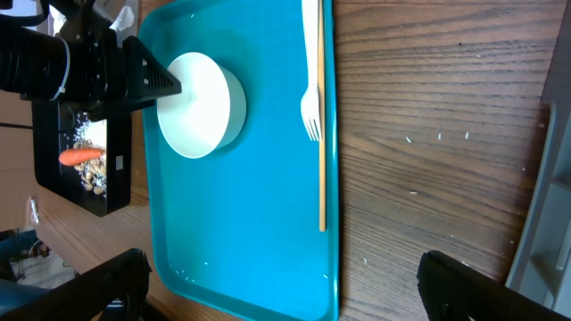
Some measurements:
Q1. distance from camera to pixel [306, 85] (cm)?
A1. 30.5 cm

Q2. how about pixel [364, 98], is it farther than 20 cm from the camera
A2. yes

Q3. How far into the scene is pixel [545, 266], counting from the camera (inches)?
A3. 6.7 in

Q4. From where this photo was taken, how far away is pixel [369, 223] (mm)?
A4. 290 mm

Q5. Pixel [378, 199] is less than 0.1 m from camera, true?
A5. no

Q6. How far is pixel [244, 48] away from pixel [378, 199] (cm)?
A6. 22.7 cm

